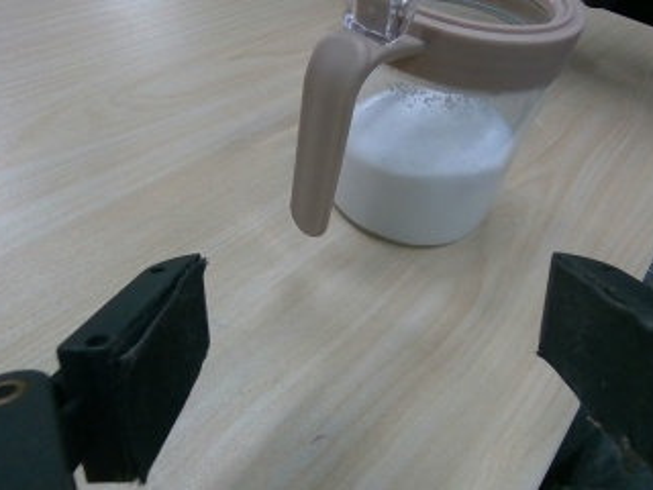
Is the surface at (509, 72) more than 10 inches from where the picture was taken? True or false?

false

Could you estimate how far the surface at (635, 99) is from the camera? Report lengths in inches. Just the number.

12.0

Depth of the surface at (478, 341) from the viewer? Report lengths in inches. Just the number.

6.5

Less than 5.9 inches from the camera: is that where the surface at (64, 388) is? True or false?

true

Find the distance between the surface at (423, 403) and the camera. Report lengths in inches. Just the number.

5.8

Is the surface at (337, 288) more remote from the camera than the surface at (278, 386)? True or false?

true

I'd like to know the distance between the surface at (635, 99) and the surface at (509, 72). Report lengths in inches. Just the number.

9.8

